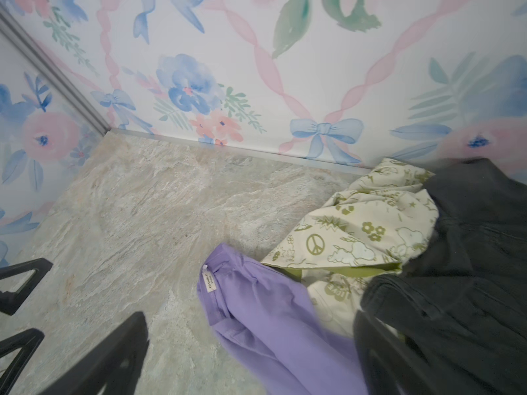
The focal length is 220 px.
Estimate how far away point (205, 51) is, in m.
0.405
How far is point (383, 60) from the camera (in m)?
0.323
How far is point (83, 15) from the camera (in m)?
0.424
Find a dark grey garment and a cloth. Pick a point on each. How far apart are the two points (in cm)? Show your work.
Dark grey garment: pixel (499, 273), depth ≈ 30.0 cm
Cloth: pixel (260, 318), depth ≈ 31.2 cm
Offset in the image plane ≈ 33.1 cm
Depth offset = 31.2 - 30.0 = 1.2 cm
Total distance = sqrt(offset in the image plane^2 + depth offset^2) = sqrt(33.1^2 + 1.2^2) = 33.1 cm
